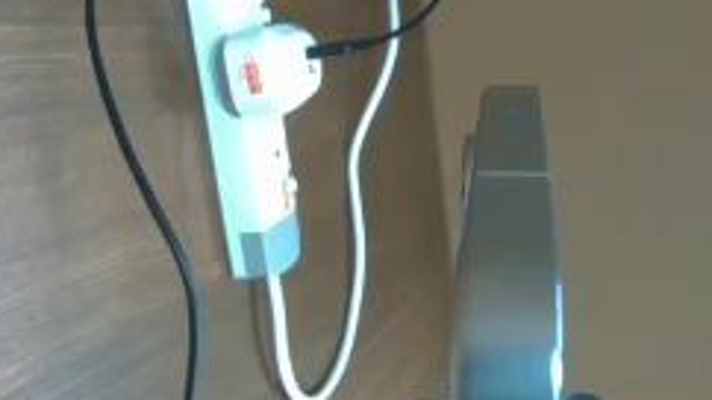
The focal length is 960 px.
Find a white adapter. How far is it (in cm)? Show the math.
Pixel: (260, 77)
Edges: (203, 111), (314, 93)
Span in pixels = sqrt((314 - 203)^2 + (111 - 93)^2) = 112 px
True span: about 6.3 cm
Depth = focal length * true span / span in pixels = 960 * 6.3 / 112 = 54.0 cm
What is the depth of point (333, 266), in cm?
70.0
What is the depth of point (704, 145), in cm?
90.6
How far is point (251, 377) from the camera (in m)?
0.575
